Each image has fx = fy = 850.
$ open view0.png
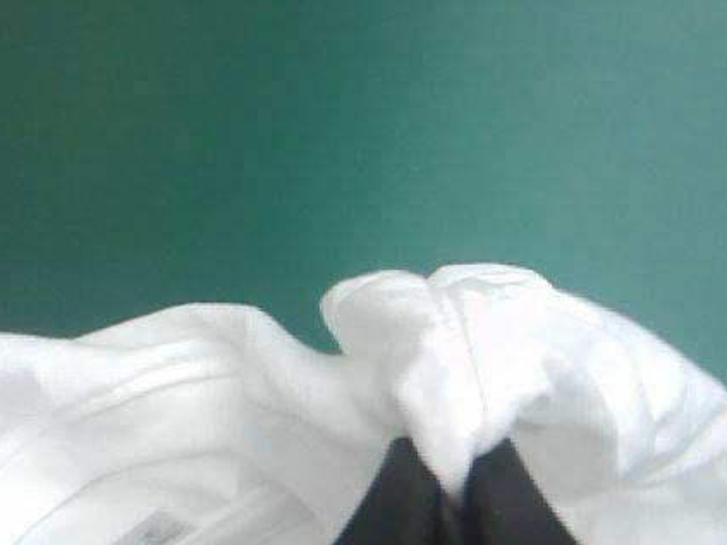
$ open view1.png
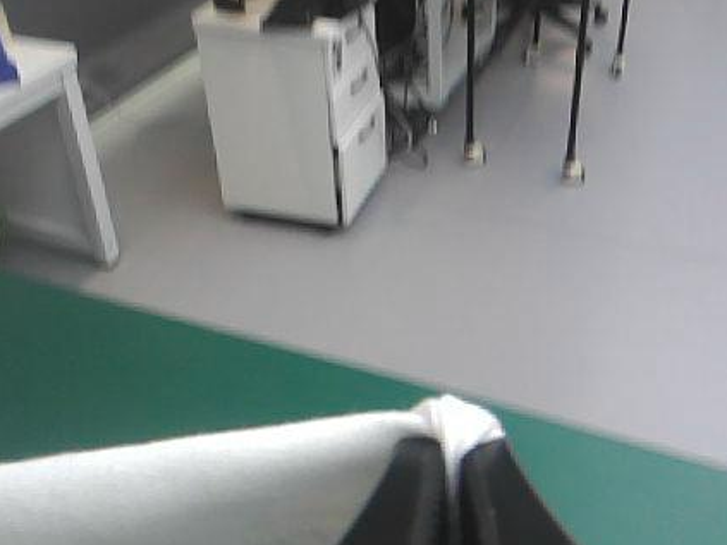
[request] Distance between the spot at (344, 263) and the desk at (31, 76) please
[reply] Close to 37.7 in.
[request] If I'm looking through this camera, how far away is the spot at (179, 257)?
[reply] I'd estimate 103.1 in.
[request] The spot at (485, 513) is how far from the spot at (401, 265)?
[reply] Around 96.2 in.
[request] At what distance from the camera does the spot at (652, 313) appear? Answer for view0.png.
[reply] I'd estimate 10.1 in.
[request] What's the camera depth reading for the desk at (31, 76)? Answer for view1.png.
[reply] Roughly 83.9 in from the viewpoint.
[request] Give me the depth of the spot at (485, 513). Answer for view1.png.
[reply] About 3.7 in from the camera.
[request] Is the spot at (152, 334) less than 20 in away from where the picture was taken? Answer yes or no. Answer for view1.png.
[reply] No.
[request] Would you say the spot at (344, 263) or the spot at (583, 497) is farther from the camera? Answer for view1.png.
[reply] That would be the spot at (344, 263).
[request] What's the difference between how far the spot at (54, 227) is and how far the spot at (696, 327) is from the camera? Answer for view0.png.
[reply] Close to 1.7 in.
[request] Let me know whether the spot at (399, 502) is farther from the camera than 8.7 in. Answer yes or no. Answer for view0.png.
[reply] No.
